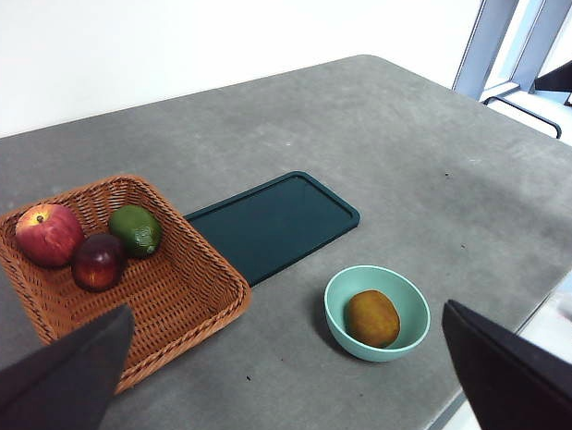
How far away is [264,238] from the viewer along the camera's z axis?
0.617 m

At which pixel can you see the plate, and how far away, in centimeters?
[269, 222], 64.4 centimeters

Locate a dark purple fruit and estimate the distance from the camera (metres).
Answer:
[98, 261], 0.479 metres

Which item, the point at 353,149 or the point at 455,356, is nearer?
the point at 455,356

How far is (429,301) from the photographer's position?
22.14 inches

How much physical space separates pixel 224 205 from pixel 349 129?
1.237 feet

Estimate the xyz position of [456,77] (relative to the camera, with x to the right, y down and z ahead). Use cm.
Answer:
(73.9, -59.6, 181.3)

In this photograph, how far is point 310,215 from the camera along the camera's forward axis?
668 mm

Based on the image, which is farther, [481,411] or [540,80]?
[540,80]

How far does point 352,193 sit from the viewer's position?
2.391 feet

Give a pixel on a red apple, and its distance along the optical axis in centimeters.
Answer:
[47, 234], 48.8 centimeters

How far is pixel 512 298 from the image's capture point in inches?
22.84

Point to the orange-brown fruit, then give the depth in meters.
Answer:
(373, 319), 0.477 meters

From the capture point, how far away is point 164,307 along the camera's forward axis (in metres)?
0.501

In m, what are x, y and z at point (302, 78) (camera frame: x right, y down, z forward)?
(0.043, -0.355, 1.087)

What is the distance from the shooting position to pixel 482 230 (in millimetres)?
685

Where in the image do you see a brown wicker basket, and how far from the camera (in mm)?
[187, 296], 516 mm

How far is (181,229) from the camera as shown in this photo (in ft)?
1.744

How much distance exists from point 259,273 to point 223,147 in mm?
325

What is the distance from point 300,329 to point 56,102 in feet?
2.056

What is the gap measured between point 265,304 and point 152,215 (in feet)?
0.620

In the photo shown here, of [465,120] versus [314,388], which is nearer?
[314,388]

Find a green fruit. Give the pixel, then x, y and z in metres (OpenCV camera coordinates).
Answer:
(135,228), at (-0.187, 0.017, 0.525)
